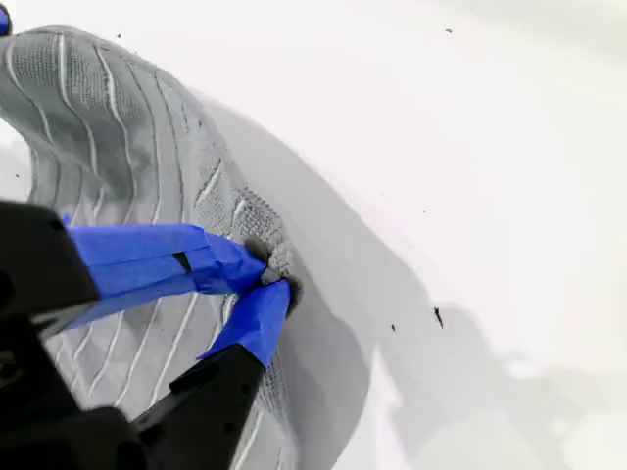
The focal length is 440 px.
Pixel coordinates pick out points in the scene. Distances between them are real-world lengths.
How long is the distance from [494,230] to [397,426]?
0.328 feet

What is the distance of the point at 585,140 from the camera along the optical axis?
0.17 metres

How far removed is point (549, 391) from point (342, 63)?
16.9cm

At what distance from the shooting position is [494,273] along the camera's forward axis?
0.596 feet

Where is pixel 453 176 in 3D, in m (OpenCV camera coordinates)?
(0.058, -0.025, 0.189)

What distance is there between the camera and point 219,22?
0.25 meters

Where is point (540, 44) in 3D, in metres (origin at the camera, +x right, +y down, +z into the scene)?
(0.088, -0.075, 0.174)

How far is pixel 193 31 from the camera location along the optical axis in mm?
256

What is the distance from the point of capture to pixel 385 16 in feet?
0.67

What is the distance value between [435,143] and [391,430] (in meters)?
0.13

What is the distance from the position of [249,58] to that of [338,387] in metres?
0.18

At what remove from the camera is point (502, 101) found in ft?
0.59

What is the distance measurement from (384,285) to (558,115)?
99 millimetres

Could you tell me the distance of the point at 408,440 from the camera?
0.20 m

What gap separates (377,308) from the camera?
208mm

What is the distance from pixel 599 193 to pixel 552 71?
0.165 feet

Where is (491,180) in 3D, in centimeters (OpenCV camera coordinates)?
(7.1, -2.2, 18.2)

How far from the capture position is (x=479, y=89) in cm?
18.4

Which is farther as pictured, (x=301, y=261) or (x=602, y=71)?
(x=301, y=261)
